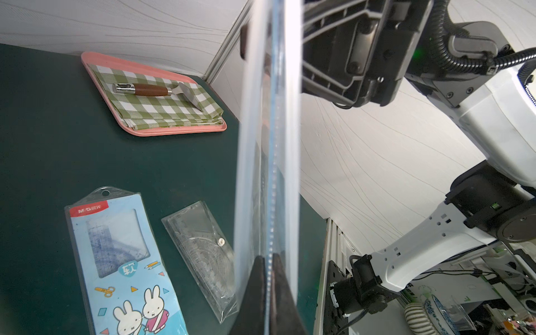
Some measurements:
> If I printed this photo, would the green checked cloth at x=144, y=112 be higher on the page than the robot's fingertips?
yes
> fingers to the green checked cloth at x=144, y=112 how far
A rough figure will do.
0.43m
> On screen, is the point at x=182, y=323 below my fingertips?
yes
